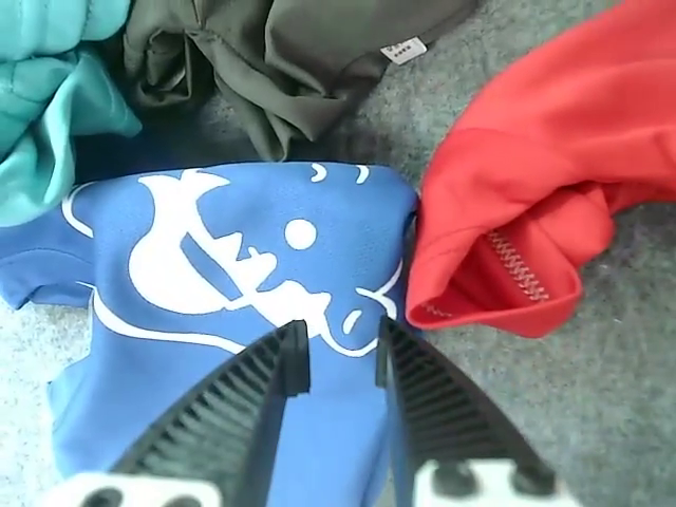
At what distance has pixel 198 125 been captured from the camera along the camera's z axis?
227mm

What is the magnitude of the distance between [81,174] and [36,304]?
0.342 ft

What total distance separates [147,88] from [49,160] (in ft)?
0.155

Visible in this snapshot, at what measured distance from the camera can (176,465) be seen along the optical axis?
0.080 metres

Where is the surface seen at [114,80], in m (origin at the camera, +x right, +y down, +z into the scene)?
(-0.084, -0.066, 0.182)

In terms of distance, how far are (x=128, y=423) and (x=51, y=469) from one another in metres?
0.105

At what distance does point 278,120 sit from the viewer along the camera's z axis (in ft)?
0.595

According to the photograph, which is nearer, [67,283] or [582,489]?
[582,489]

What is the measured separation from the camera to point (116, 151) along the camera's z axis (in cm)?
20.5

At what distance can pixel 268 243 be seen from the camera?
160 mm

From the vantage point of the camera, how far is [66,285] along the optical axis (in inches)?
9.10

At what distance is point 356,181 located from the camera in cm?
15.2

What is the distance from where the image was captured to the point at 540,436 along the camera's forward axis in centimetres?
20.3

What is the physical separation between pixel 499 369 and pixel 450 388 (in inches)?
4.52

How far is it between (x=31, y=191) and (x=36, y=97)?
0.119 feet

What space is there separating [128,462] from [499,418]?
0.067 metres

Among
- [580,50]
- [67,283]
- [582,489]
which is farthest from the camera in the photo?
[67,283]

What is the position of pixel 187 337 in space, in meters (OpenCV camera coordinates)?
(-0.056, 0.031, 0.181)

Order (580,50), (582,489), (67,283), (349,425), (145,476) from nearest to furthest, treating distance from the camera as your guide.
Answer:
1. (145,476)
2. (580,50)
3. (349,425)
4. (582,489)
5. (67,283)

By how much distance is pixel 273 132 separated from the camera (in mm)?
187

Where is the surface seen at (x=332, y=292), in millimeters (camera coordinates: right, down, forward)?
(-1, 12, 156)

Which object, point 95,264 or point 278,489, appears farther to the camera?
point 278,489

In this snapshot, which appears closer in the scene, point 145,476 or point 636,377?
point 145,476
